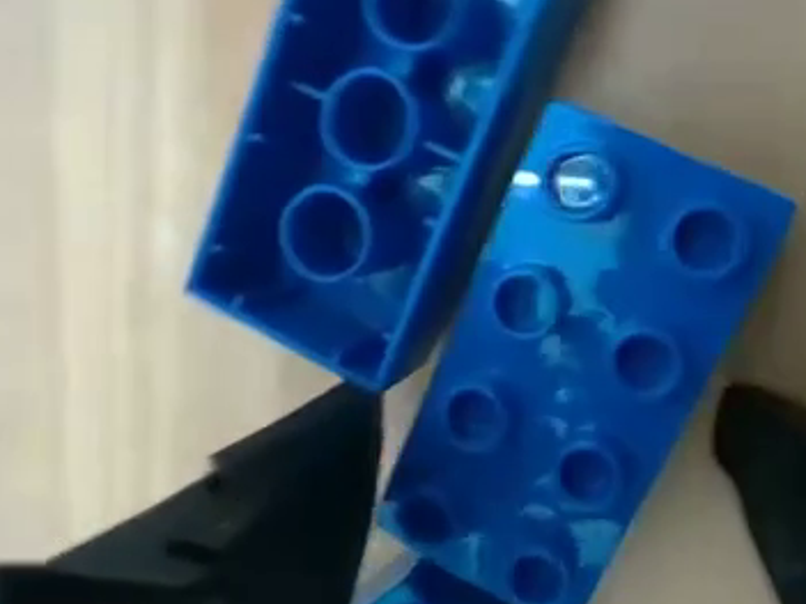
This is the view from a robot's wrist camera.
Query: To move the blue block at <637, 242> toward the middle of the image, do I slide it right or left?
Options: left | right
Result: left
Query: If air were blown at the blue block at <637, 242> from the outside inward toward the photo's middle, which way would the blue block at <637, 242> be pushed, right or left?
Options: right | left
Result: left
